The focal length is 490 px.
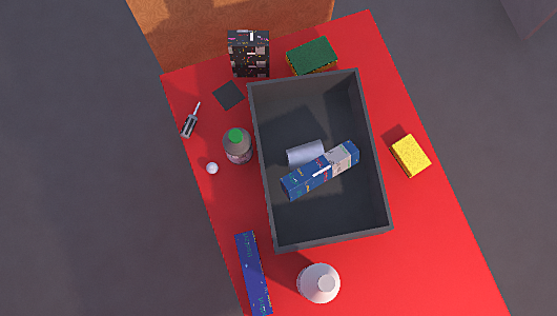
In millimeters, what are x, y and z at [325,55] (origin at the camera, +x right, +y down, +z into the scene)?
(117, -257, 1223)

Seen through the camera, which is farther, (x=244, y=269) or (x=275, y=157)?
(x=275, y=157)

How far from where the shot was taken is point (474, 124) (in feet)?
6.376

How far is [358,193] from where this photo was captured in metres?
1.176

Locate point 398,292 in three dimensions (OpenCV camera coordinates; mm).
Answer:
(280, 313, 1123)

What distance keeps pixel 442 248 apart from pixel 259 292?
1.468 ft

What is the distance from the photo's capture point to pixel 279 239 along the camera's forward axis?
45.22 inches

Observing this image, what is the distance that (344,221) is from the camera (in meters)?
1.159

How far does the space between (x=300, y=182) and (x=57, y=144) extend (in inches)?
48.06

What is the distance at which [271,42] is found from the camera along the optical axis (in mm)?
1272

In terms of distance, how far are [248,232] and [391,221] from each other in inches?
12.59

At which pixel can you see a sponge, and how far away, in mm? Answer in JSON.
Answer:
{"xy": [409, 156], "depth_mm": 1165}

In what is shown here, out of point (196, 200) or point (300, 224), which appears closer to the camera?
point (300, 224)

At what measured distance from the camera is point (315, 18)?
1660 mm

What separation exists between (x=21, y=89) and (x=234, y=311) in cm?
115.7

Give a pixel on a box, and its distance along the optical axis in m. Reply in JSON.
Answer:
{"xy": [253, 274], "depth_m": 1.093}

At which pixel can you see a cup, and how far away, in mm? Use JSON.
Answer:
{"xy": [304, 154], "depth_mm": 1122}

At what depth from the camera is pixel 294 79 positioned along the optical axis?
1.119 m

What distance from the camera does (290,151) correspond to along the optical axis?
3.722 feet

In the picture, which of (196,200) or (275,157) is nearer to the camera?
(275,157)
